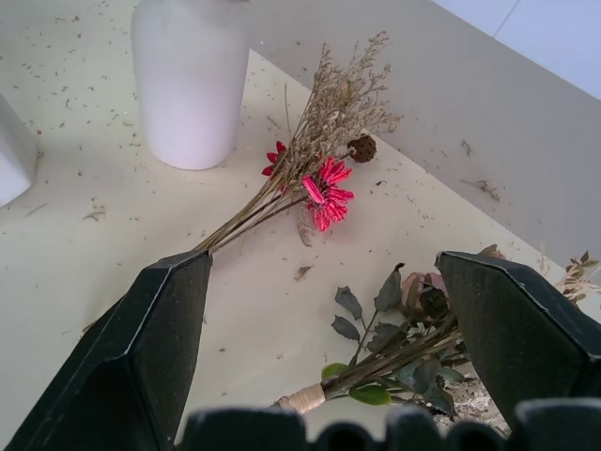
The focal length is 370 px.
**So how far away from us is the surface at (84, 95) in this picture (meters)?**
The z-distance from the camera to the surface at (84, 95) is 0.322m.

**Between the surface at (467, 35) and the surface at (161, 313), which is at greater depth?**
In terms of distance to the camera, between the surface at (467, 35) and the surface at (161, 313) the larger belongs to the surface at (467, 35).

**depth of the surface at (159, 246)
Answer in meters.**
From where the picture was taken, the surface at (159, 246) is about 0.258m away.

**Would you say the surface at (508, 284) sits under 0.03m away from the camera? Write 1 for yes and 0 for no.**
0

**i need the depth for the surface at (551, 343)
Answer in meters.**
The picture puts the surface at (551, 343) at a depth of 0.063m.

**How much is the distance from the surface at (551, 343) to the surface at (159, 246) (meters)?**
The actual distance between the surface at (551, 343) and the surface at (159, 246) is close to 0.239m.

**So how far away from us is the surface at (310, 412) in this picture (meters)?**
The estimated depth of the surface at (310, 412) from the camera is 0.228m.

